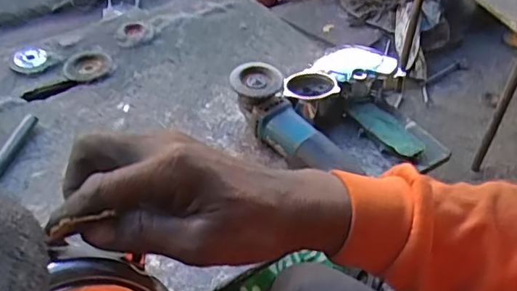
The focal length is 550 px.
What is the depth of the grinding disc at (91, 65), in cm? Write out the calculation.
Edges: (64, 74), (111, 59)
Real size ≈ 9.1 cm
Apparent size = sqrt((111 - 64)^2 + (74 - 59)^2) = 49 px
Distance from the camera = focal length * real size / apparent size = 550 * 9.1 / 49 = 102.1 cm
